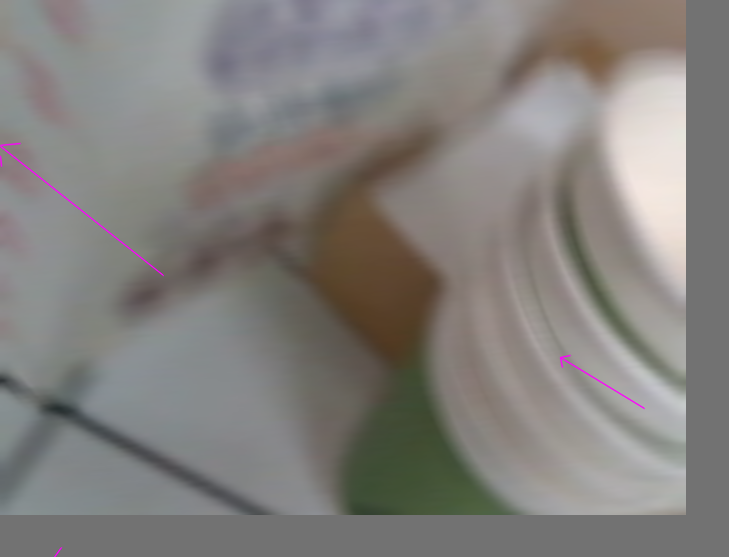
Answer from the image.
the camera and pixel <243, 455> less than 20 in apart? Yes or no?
Yes
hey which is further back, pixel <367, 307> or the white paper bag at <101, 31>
Pixel <367, 307>
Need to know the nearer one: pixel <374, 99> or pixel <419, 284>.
Pixel <374, 99>
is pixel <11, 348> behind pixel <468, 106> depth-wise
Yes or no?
No
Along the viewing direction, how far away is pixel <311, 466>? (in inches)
About 11.6 in
